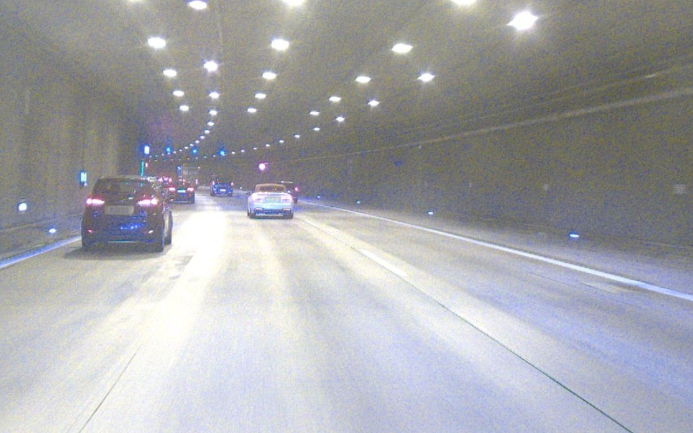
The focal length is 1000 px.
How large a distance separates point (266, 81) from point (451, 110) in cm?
1233

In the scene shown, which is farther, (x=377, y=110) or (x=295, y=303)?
(x=377, y=110)

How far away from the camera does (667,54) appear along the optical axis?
24.4 m

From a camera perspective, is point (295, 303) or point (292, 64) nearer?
point (295, 303)

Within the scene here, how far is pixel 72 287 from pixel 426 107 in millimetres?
33209

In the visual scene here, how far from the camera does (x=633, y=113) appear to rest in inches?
1057

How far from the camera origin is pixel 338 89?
129ft

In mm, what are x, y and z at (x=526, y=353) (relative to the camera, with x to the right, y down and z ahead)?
(1628, 1180, 9244)

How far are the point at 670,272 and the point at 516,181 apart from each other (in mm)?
19306

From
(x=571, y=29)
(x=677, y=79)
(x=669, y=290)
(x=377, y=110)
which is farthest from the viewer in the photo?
(x=377, y=110)

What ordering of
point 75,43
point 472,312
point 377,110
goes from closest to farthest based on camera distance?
point 472,312 < point 75,43 < point 377,110

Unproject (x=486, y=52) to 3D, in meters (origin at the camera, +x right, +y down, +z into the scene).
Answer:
(3.75, -4.20, 27.03)

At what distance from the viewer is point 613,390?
25.0 feet

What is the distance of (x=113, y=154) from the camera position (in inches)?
1897

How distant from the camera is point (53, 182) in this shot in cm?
3104

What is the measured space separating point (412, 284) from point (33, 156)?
15.9 m

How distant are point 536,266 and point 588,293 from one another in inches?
191

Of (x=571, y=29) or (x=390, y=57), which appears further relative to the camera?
(x=390, y=57)

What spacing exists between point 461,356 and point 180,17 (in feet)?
52.7

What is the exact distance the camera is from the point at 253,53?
29240 millimetres

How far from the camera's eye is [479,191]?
42.6 m

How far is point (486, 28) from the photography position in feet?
75.7

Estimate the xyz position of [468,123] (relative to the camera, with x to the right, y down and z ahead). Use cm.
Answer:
(522, -379, 4300)
